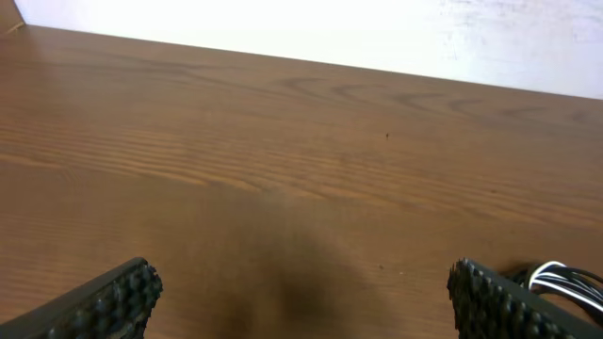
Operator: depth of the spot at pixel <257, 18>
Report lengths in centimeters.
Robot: The depth is 54.4 cm.
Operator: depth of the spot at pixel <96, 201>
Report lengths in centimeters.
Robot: The depth is 30.9 cm.
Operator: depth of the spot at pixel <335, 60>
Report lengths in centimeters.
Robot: The depth is 58.8 cm.
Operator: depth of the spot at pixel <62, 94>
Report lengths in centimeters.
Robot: The depth is 43.2 cm.
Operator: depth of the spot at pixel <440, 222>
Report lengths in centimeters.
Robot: The depth is 33.9 cm.
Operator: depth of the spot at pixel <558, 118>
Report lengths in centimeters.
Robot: The depth is 54.0 cm.
